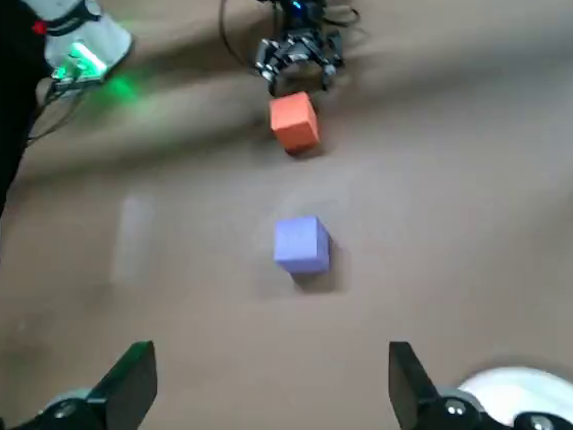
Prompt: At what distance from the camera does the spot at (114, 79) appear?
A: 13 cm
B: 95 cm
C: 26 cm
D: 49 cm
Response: B

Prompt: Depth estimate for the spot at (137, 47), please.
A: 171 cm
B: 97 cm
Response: B

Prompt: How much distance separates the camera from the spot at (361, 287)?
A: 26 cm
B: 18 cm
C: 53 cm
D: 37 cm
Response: C

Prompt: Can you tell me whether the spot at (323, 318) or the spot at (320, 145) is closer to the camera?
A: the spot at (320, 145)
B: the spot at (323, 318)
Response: B

